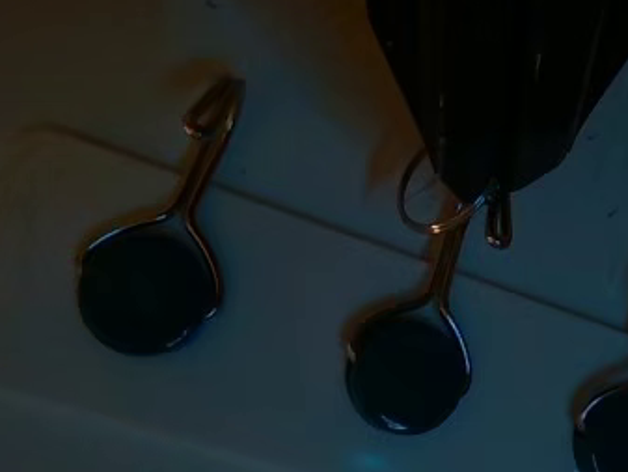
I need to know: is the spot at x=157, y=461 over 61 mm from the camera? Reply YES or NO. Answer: YES
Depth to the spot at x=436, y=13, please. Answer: about 76 mm
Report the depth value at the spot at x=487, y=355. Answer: about 125 mm
